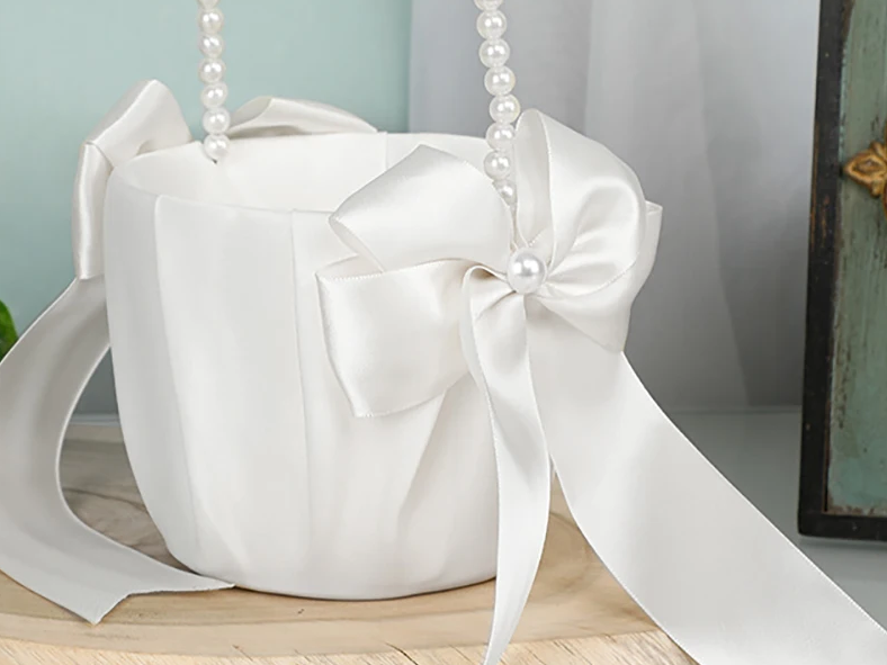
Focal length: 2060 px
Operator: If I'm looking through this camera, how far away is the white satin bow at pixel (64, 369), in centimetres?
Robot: Depth: 66.0 centimetres.
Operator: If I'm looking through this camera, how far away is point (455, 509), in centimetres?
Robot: Depth: 57.3 centimetres.
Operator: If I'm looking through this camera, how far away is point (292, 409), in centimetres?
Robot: Depth: 55.6 centimetres.
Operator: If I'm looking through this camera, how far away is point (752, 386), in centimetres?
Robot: Depth: 79.7 centimetres.
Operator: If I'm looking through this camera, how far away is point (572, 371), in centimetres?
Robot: Depth: 56.7 centimetres.
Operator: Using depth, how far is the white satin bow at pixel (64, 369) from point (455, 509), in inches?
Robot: I'd say 6.0 inches.
